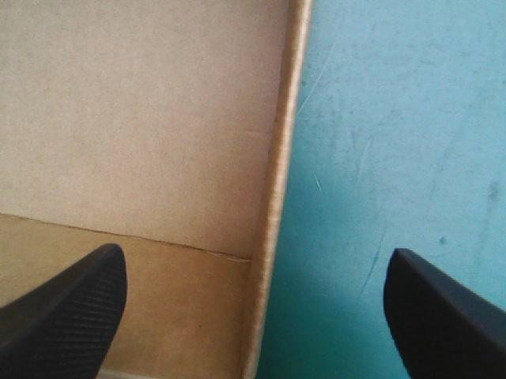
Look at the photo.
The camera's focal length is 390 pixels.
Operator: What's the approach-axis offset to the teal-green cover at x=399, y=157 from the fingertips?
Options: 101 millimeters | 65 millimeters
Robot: 101 millimeters
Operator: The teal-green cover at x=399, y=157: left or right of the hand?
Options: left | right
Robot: right
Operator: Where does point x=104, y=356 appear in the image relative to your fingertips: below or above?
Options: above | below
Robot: below
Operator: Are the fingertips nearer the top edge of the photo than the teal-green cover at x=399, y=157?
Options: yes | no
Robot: no
